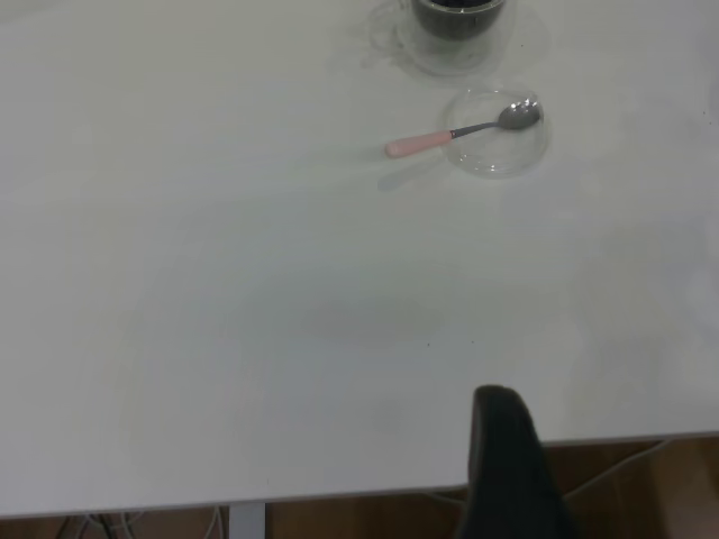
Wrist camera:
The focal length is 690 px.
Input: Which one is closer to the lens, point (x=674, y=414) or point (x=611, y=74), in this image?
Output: point (x=674, y=414)
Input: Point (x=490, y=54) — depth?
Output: ~23.7 in
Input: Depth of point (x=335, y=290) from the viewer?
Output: ~20.1 in
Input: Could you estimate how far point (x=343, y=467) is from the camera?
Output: ~18.0 in
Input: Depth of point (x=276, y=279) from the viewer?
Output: ~20.3 in
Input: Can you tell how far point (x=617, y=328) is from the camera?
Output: ~19.4 in
